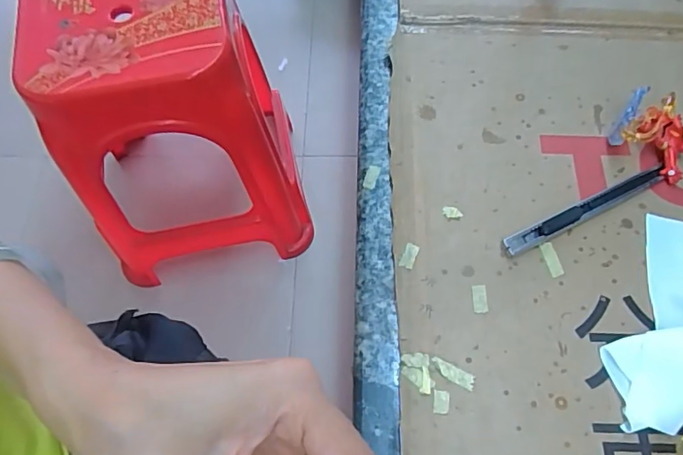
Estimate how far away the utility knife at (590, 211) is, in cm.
30.3
